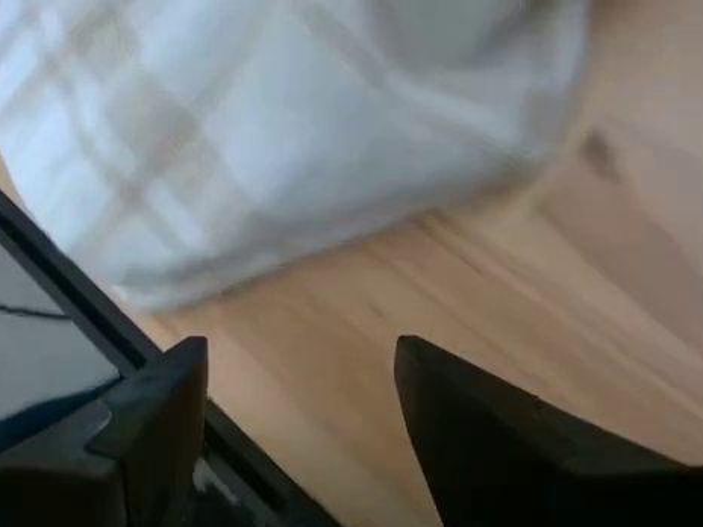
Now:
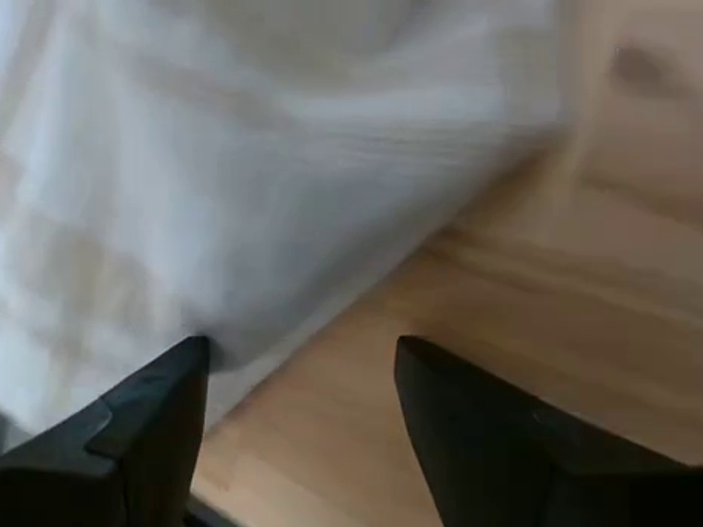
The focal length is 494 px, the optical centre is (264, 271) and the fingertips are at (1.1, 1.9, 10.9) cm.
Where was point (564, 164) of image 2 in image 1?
[528, 195]
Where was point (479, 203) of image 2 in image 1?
[467, 200]
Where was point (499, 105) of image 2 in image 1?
[516, 134]
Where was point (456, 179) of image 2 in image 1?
[470, 174]
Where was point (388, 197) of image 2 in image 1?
[431, 167]
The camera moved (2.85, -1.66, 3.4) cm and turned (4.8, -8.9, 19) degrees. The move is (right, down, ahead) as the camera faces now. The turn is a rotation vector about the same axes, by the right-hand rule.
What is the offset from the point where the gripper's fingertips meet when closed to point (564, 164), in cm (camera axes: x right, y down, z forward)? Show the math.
In image 1: (528, 195)
Lens distortion: small
With the camera's turn undone = (528, 195) rotated by (-4.8, 8.9, -19) degrees = (592, 130)
Shift in y = 130 - 164 = -34 px
Pixels from centre = 130 - 271 = -141 px
Depth = (focal length * move down - pixels from centre * move ahead) / shift = (494 * (-1.66) - (-141) * 3.4) / (-34) = (-820.04 - (-479.4)) / (-34) = -340.64 / (-34) = 10.0 cm
Right of the camera = (x - centre x) * depth / focal length = (564 - 264) * 10.0 / 494 = 6.1 cm
Down from the camera = (y - centre y) * depth / focal length = (164 - 271) * 10.0 / 494 = -2.2 cm
From the fingertips = (right, down, depth) - fingertips = (6.1, -2.2, 10.0) - (1.1, 1.9, 10.9) = (5.0, -4.1, -0.9) cm
Between the fingers? no
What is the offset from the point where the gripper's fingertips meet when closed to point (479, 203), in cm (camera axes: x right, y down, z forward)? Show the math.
In image 1: (467, 200)
Lens distortion: small
With the camera's turn undone = (467, 200) rotated by (-4.8, 8.9, -19) degrees = (528, 159)
Shift in x = 528 - 479 = 49 px
Pixels from centre = 528 - 264 = 264 px
Depth = (focal length * move right - pixels from centre * move ahead) / shift = (494 * 2.85 - 264 * 3.4) / 49 = (1407.9 - 897.6) / 49 = 510.3 / 49 = 10.4 cm
Right of the camera = (x - centre x) * depth / focal length = (479 - 264) * 10.4 / 494 = 4.5 cm
Down from the camera = (y - centre y) * depth / focal length = (203 - 271) * 10.4 / 494 = -1.4 cm
From the fingertips = (right, down, depth) - fingertips = (4.5, -1.4, 10.4) - (1.1, 1.9, 10.9) = (3.4, -3.3, -0.5) cm
Between the fingers? no
